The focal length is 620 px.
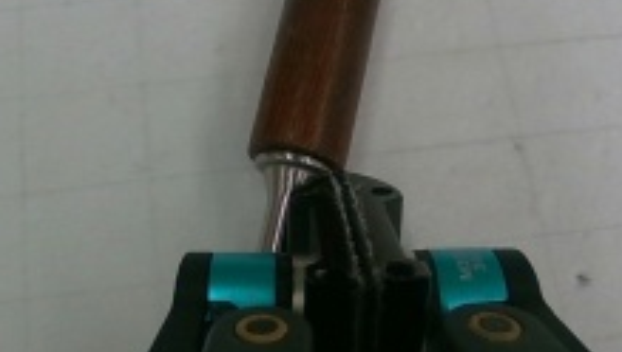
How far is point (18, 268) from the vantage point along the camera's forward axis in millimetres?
105

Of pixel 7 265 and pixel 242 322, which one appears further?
pixel 7 265

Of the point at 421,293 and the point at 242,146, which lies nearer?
the point at 421,293

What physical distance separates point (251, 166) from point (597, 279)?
6.6 centimetres

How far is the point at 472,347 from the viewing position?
0.210 ft

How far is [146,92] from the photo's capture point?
0.117 metres

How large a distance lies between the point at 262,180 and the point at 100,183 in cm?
3.0

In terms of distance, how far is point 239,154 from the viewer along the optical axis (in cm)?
11.5

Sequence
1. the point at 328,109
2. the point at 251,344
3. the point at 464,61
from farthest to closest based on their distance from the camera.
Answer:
the point at 464,61, the point at 328,109, the point at 251,344

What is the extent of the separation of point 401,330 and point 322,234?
17 millimetres

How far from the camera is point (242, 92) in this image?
0.389ft

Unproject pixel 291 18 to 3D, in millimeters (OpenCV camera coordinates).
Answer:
(-4, -29, 115)

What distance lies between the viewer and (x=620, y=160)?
0.395 ft

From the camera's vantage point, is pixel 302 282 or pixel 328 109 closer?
pixel 302 282

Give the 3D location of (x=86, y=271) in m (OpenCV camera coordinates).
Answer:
(-0.040, 0.017, 0.106)

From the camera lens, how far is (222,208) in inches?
4.38

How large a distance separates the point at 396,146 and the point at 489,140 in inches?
0.71

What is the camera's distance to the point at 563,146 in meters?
0.120

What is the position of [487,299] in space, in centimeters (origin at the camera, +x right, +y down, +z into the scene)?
(2.1, 1.5, 7.4)

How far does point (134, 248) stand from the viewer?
0.353 ft

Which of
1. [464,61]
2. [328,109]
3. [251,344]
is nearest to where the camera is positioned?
[251,344]

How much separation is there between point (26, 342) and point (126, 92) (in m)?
0.049

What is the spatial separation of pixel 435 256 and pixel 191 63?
0.214ft
